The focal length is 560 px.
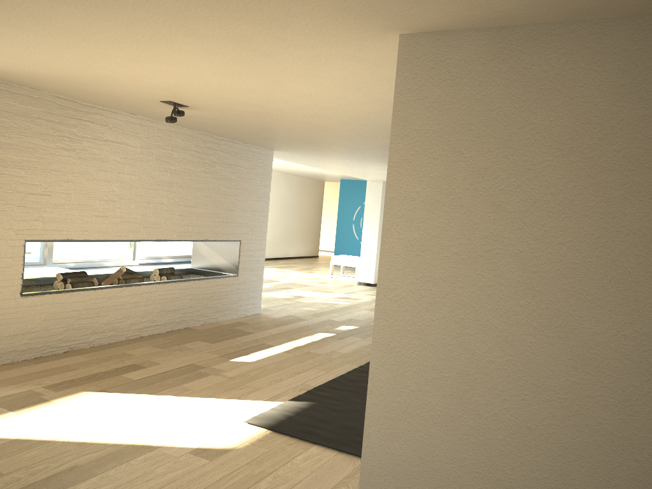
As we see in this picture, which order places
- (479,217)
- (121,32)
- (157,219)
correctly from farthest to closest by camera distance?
(157,219), (121,32), (479,217)

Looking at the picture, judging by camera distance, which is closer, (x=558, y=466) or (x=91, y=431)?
(x=558, y=466)

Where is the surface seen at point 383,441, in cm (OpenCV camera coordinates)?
(22, 79, 217)

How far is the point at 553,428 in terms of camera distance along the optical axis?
6.20 ft

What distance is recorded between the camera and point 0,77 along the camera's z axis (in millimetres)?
3697

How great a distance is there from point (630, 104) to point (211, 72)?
206cm

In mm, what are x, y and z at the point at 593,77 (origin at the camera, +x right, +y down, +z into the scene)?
(870, -521, 1839)

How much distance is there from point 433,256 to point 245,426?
1746 mm

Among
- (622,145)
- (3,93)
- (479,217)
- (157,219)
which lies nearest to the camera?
(622,145)

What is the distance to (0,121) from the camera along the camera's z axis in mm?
3787

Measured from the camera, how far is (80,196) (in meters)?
4.39

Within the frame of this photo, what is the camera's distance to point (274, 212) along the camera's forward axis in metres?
14.1

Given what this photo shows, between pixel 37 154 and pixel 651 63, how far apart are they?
151 inches

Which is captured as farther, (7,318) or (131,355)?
(131,355)

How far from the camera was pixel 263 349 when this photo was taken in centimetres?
503

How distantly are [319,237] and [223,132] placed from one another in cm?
1086

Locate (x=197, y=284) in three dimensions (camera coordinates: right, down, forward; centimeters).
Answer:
(-130, 48, 571)

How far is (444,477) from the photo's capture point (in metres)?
2.06

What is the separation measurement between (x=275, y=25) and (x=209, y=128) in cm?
320

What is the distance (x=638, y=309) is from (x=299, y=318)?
16.9 feet

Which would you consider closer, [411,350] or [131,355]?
[411,350]

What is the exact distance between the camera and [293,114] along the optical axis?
4.14m

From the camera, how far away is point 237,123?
15.7ft
